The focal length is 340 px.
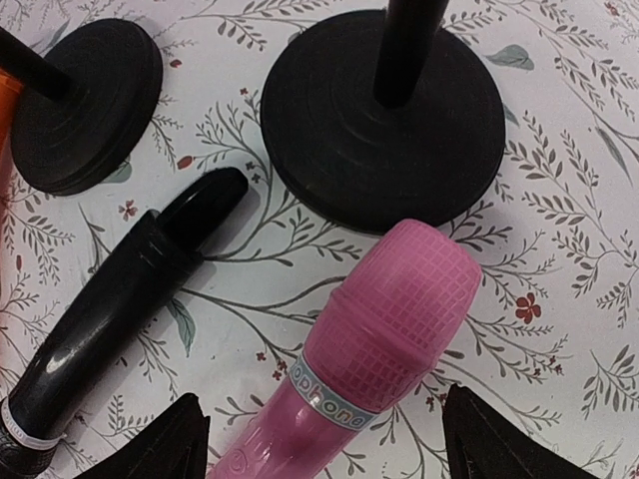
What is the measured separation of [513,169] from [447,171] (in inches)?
1.77

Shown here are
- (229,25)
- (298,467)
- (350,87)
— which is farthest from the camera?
(229,25)

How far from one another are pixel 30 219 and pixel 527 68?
30.1cm

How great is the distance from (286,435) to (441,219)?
0.325 feet

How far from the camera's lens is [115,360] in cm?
12.3

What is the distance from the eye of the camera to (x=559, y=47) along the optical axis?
15.0cm

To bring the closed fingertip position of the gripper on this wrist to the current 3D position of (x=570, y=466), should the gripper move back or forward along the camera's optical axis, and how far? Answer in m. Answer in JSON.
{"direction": "back", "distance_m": 0.048}

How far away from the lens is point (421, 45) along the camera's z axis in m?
0.089

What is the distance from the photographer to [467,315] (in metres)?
0.137

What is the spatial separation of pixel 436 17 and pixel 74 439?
10.07 inches

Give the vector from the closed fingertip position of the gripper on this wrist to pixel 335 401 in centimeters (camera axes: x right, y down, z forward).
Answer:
(0.3, -0.1, 0.5)

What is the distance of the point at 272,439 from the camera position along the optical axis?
103 millimetres

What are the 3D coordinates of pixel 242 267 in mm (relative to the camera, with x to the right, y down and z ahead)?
(-34, 13, 144)

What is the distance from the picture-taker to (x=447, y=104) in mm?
129

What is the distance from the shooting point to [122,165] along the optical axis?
0.499 feet

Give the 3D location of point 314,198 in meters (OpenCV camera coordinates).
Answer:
(-0.003, -0.015, 0.132)

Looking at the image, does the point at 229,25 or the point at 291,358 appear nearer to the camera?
the point at 291,358

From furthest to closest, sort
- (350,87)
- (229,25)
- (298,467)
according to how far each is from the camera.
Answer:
1. (229,25)
2. (350,87)
3. (298,467)

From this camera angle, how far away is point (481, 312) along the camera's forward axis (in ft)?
0.448

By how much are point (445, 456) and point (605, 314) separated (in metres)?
0.110

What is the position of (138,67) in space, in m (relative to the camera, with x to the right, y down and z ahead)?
(-0.094, -0.087, 0.143)

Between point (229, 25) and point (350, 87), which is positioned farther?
point (229, 25)

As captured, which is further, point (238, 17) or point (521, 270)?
point (238, 17)

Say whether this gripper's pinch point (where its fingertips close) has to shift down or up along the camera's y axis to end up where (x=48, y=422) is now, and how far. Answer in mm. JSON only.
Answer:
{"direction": "down", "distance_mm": 36}

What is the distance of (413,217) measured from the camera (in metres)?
0.128

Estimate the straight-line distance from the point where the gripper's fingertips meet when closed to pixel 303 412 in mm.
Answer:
12

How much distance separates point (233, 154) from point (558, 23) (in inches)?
8.60
